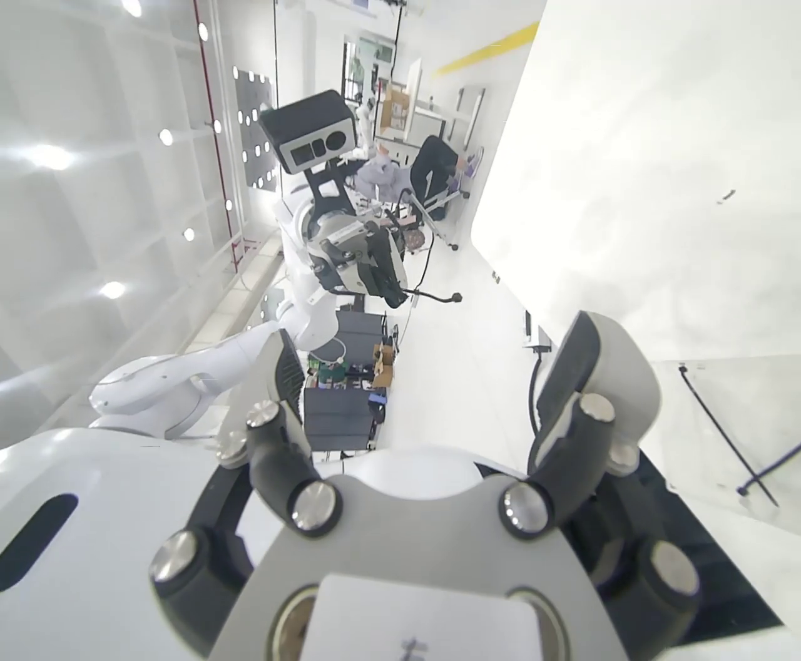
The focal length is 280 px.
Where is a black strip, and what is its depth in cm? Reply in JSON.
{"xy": [683, 368], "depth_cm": 23.5}
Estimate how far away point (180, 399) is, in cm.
46.0
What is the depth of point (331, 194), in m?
0.303
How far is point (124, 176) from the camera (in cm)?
390.1
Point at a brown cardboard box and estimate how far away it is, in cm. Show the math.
Location: (382, 370)
Endpoints: (382, 387), (384, 345)
Span in the image = sqrt((384 - 382)^2 + (387 - 345)^2) = 42 px
True span ≈ 70.1 cm
Depth = focal length * true span / span in the image = 280 * 70.1 / 42 = 467.3 cm
